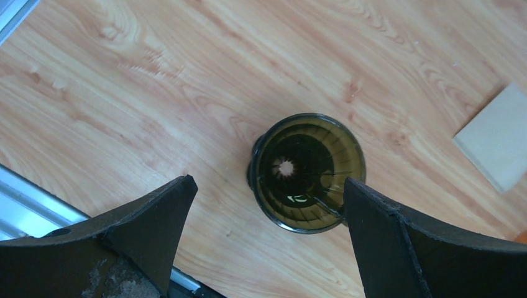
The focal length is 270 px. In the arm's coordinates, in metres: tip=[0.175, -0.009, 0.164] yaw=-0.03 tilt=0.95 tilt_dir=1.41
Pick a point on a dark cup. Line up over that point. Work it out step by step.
Dark cup: at (308, 155)
Spot straight below the gripper: (240, 173)
Offset right in the image: about 0.072 m
Offset up in the image: about 0.022 m
Image right, in the arm's axes = (cos(yaw), sin(yaw)) = (cos(-0.03), sin(-0.03)) = (1.000, -0.030)
Image up, in the arm's axes = (-sin(yaw), cos(yaw)) = (0.030, 1.000)
Move = offset right * image right + offset up * image up = 0.072 * (1.000, -0.030) + 0.022 * (0.030, 1.000) = (0.073, 0.020) m
Target = tip + move = (0.175, -0.009) + (0.073, 0.020) = (0.248, 0.011) m
Distance to move = sqrt(0.073^2 + 0.020^2) = 0.076 m
Lined up already (within 0.02 m)? 0.076 >= 0.02, so no
